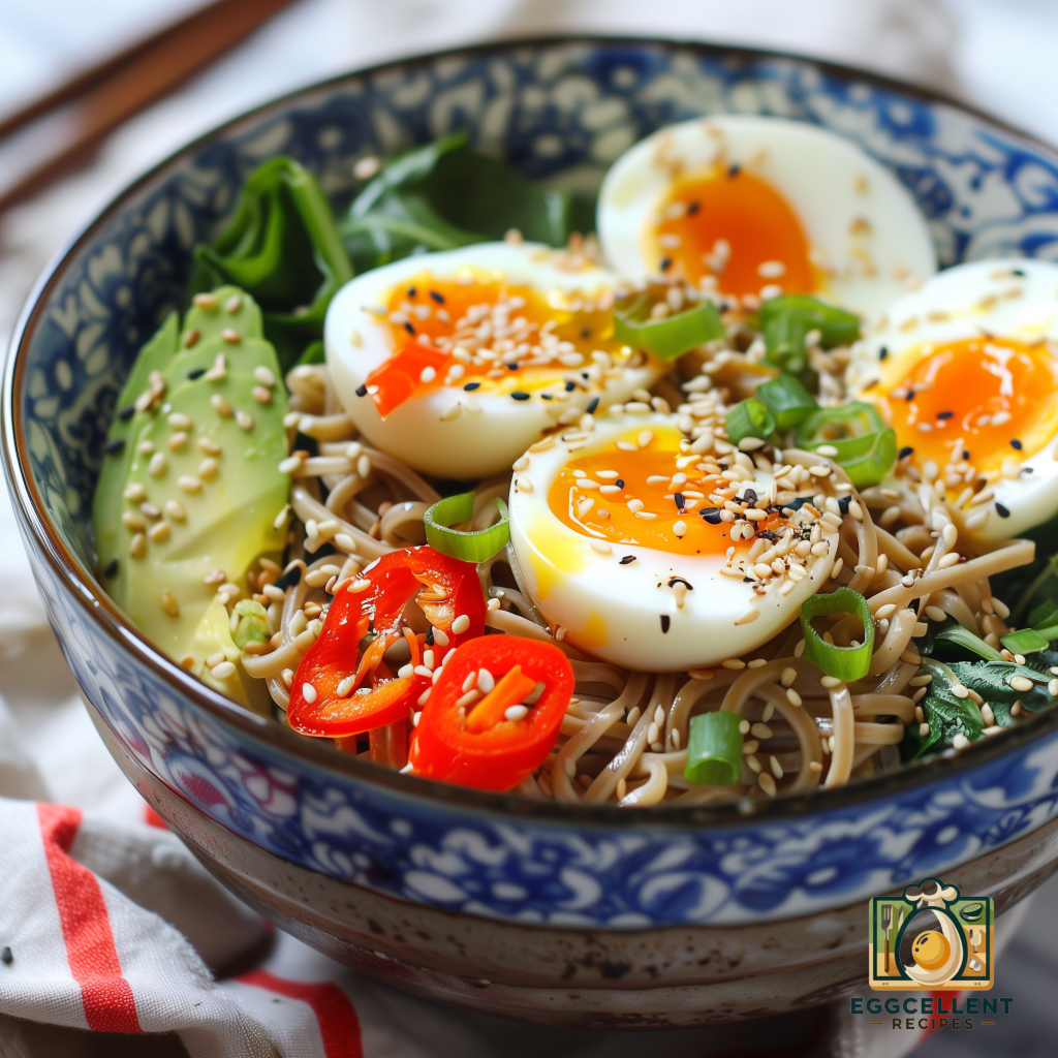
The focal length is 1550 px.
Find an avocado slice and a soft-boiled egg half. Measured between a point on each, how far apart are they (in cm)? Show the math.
Avocado slice: pixel (195, 477), depth ~ 24.8 cm
Soft-boiled egg half: pixel (477, 353), depth ~ 25.5 cm
Difference across the image ~ 4.9 cm
Depth difference = 25.5 - 24.8 = 0.7 cm
Total distance = sqrt(difference across the image**2 + depth difference**2) = sqrt(4.9**2 + 0.7**2) = 4.9 cm
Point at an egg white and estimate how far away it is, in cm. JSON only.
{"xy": [479, 410], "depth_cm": 24.3}
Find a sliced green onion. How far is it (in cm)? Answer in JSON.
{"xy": [665, 327], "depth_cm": 25.5}
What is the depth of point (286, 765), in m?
0.19
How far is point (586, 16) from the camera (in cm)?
38.6
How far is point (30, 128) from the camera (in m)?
0.36
